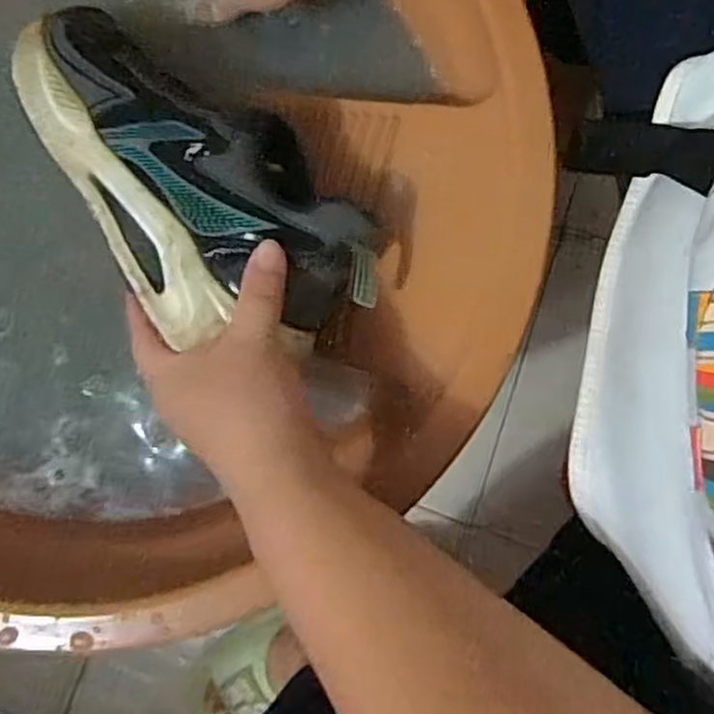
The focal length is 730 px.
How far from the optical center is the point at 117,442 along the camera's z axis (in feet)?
1.524

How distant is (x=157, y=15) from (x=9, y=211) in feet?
0.544

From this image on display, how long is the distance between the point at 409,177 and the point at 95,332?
0.217 meters

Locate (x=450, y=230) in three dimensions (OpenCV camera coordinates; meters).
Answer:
(0.052, -0.074, 0.395)

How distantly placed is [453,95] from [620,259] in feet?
0.536

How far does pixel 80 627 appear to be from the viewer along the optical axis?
1.304 ft

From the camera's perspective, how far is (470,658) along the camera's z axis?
0.260 m

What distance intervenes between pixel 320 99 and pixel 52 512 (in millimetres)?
289

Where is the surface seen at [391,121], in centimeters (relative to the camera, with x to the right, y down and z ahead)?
(2.1, -14.1, 40.7)

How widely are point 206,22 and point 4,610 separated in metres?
0.358

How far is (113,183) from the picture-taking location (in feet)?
1.224

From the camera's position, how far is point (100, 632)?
1.291 feet

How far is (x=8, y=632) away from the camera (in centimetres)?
40.3

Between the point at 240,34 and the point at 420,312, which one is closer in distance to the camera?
the point at 420,312

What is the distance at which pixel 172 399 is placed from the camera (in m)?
0.344

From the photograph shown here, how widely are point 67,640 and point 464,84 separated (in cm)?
35.8

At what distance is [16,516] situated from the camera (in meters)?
0.457

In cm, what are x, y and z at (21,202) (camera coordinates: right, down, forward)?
(-22.1, -10.9, 48.5)

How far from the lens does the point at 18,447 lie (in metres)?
0.464
